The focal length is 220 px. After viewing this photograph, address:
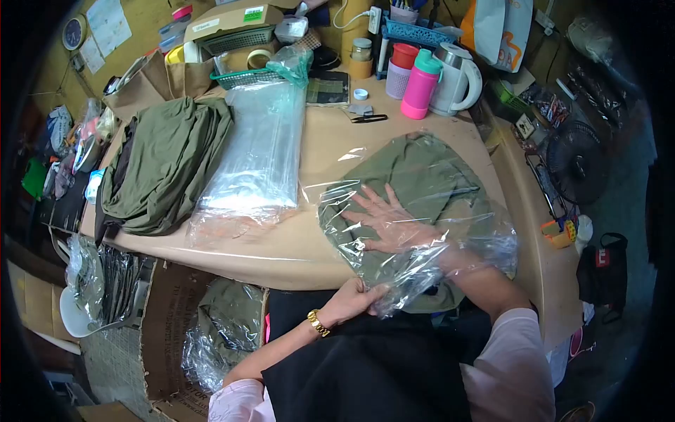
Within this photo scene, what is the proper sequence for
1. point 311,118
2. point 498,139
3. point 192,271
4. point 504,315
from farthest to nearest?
point 192,271 > point 498,139 > point 311,118 > point 504,315

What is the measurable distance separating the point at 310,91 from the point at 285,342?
63.0cm

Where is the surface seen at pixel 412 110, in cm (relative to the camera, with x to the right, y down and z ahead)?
(21.4, -28.5, 51.9)

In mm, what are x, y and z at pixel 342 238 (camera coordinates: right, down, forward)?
(13, 42, 376)

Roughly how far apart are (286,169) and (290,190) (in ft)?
0.178

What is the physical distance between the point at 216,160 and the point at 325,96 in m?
0.350

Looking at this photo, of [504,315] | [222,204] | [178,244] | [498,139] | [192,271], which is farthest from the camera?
[192,271]

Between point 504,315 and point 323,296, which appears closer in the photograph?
point 504,315

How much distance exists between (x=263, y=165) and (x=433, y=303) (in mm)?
444

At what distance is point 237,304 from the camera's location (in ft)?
2.545

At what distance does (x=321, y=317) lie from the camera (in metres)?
0.313

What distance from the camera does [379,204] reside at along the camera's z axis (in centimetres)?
41.7

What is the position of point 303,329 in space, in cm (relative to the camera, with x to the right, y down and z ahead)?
(-4.8, 18.2, 30.5)

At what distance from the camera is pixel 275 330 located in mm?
416

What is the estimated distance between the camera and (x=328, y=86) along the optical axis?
581 millimetres

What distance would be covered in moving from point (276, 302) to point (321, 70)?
727 mm

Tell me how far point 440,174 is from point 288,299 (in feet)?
1.426

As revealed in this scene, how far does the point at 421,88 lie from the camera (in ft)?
1.461

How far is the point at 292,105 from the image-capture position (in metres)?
0.521

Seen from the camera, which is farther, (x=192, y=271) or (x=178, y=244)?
(x=192, y=271)

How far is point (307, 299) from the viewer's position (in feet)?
1.392

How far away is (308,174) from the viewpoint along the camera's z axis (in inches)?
17.96

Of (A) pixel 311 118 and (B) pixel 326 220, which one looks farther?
(A) pixel 311 118
